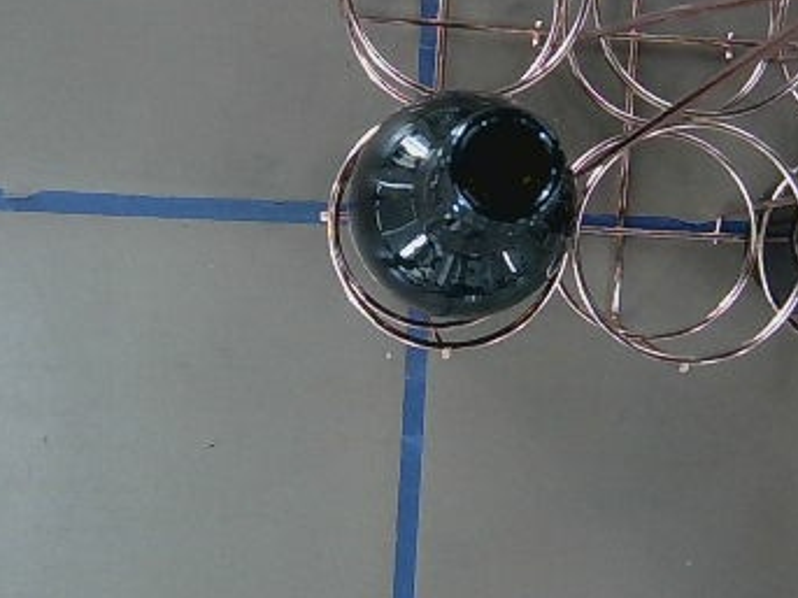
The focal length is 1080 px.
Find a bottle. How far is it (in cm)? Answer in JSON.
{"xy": [464, 184], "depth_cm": 23.7}
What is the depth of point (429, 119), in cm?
32.3
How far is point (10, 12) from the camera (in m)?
0.478
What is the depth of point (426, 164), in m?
0.311
